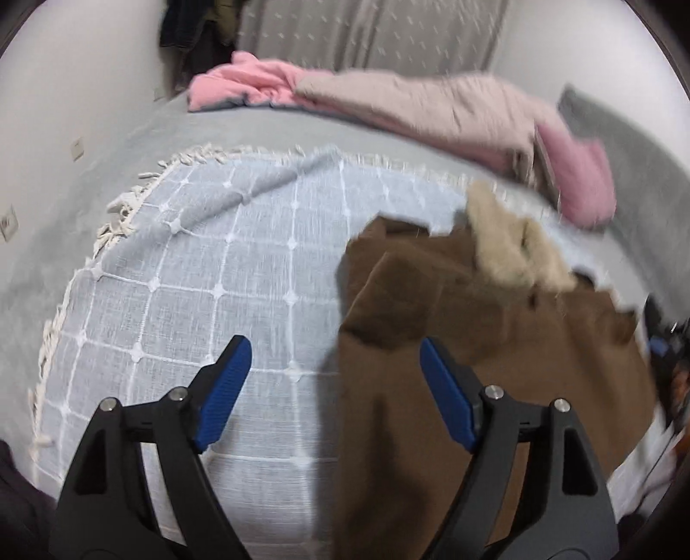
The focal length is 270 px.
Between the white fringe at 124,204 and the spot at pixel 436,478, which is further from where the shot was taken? The white fringe at 124,204
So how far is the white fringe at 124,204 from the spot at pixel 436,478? 0.423m
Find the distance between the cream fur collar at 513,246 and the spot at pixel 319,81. 0.627m
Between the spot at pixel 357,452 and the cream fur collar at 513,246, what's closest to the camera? The spot at pixel 357,452
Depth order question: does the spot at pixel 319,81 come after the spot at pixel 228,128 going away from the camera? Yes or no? Yes
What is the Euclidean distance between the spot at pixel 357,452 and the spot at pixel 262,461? 0.063m
